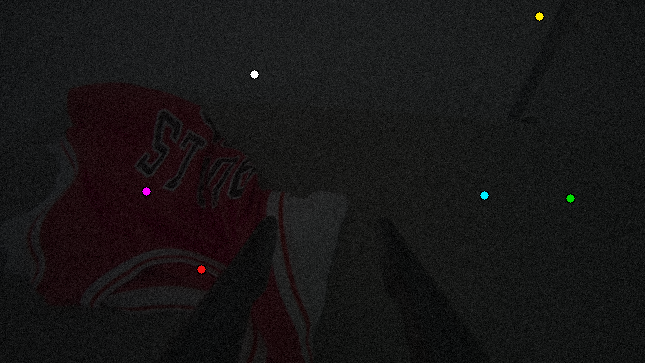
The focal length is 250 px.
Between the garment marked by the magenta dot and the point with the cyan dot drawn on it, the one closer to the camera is the garment marked by the magenta dot.
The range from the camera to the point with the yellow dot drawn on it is 37.6 cm.
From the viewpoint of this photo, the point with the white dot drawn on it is 54.5 cm away.
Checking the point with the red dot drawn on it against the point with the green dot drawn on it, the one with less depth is the point with the red dot drawn on it.
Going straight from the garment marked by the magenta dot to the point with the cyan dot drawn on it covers 31.7 cm.
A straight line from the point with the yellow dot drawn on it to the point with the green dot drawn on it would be 32.0 cm long.
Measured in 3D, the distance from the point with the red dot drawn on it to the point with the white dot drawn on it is 46.7 cm.
